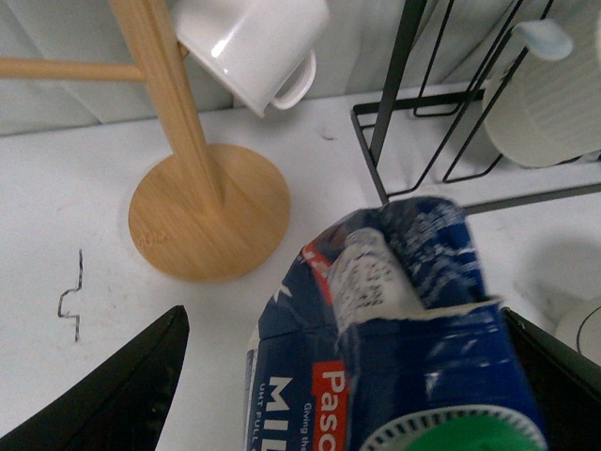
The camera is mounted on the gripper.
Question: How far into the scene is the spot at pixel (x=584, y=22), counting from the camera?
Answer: 179 mm

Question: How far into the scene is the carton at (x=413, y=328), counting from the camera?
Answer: 54 mm

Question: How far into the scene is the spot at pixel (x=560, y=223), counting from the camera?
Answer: 306 mm

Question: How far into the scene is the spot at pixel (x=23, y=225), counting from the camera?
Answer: 294 mm

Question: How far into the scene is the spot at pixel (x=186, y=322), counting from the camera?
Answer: 100 mm

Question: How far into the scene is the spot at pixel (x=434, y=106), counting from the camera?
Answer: 363 mm

